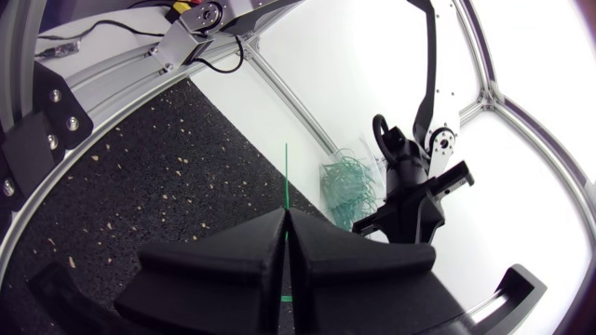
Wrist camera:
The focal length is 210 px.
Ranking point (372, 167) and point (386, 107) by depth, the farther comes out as point (386, 107).
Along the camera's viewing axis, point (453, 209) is 51.4 cm out.
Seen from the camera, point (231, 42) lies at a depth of 50.6 cm.
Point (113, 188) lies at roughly 15.2 cm from the camera.
